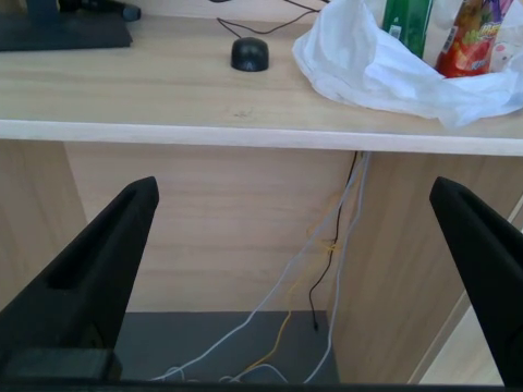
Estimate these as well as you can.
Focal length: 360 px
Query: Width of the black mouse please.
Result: The black mouse: about 47 millimeters.
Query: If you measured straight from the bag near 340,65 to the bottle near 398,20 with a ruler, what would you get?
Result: Approximately 141 millimeters.
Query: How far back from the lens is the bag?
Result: I'd estimate 372 millimeters.
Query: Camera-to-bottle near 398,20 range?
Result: Depth: 441 millimeters.
